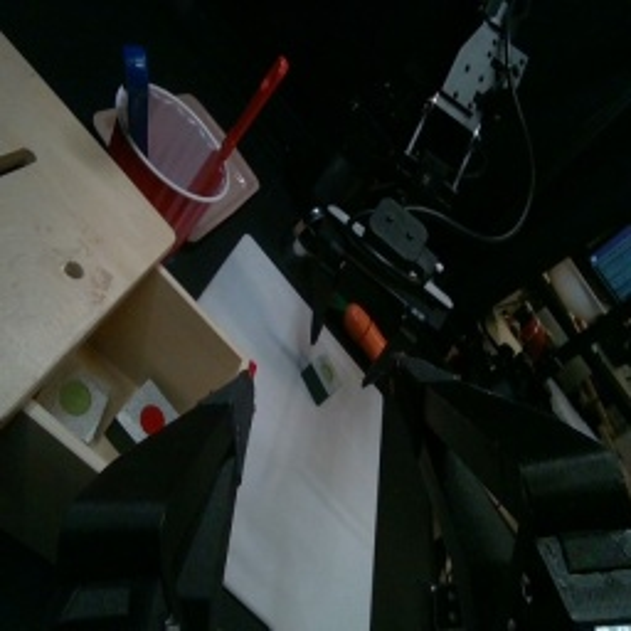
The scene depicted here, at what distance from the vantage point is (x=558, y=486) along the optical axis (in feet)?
0.235

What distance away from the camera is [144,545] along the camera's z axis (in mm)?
69

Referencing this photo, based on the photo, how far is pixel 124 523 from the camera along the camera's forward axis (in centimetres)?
7.0

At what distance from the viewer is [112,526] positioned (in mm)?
69

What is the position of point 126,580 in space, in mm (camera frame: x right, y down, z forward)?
(-34, 35, 69)

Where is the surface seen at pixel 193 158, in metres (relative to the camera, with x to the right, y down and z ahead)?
(-0.127, -0.123, 0.396)

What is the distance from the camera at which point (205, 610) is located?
0.318ft

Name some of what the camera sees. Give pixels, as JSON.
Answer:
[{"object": "green-centred slice", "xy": [80, 395]}, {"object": "red-centred slice", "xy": [154, 420]}, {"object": "wooden drawer", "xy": [109, 370]}]

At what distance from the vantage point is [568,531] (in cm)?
7.1

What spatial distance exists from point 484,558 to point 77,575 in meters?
0.094

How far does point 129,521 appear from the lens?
70mm

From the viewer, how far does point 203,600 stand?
0.097m
